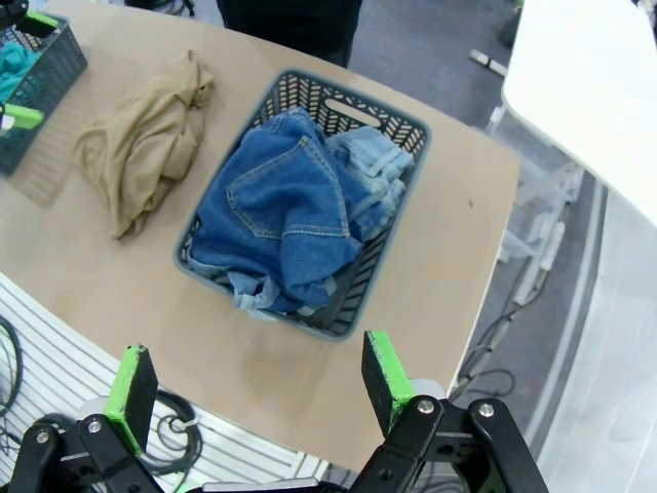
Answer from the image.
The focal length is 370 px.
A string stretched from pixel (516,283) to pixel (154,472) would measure 154.4 centimetres.
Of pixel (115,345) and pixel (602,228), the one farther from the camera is pixel (602,228).
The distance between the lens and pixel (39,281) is 48.4 centimetres.
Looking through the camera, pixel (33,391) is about 56.7 centimetres away.
